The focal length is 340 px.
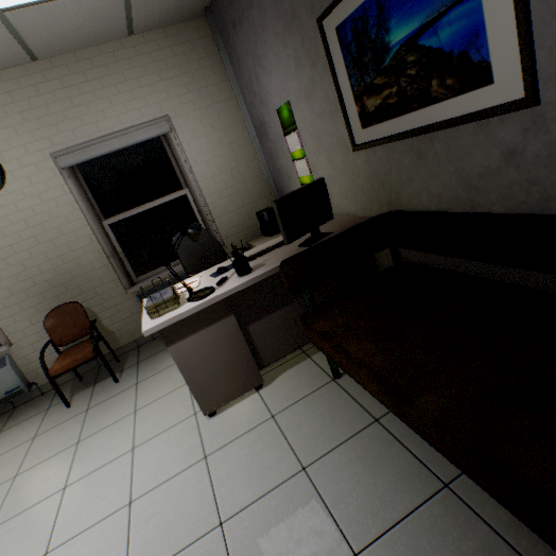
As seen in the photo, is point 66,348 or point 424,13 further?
point 66,348

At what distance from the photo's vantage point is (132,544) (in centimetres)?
184

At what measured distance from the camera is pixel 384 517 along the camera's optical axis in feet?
5.01

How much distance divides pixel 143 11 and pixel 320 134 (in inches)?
88.4

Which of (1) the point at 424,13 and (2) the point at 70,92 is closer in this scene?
(1) the point at 424,13

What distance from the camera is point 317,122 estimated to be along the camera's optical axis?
9.24 ft

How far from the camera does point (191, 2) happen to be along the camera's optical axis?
11.4 ft

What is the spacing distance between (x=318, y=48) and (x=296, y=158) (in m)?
1.13

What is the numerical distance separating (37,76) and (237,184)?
7.72 ft

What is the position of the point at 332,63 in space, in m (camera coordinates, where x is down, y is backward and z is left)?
(-1.47, -2.30, -0.37)

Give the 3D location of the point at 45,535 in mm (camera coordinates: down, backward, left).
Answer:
(1582, -2111, 1436)

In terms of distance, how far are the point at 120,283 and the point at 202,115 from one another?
2.30 m

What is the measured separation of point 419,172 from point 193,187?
2.91 m

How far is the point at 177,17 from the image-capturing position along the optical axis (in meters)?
3.65

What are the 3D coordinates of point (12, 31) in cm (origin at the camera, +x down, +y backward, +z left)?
(-211, -283, 227)

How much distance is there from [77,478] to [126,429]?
44 centimetres

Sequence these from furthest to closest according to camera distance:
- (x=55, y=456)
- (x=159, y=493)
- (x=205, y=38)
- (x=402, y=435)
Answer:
(x=205, y=38)
(x=55, y=456)
(x=159, y=493)
(x=402, y=435)

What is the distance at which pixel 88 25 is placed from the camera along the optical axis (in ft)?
10.4

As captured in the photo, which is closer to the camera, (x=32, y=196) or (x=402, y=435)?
(x=402, y=435)

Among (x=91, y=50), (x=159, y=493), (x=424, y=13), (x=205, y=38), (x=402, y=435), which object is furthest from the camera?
(x=205, y=38)

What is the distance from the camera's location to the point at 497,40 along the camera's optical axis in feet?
4.50

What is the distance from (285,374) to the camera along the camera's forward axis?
273 centimetres

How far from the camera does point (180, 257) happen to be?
11.7 feet
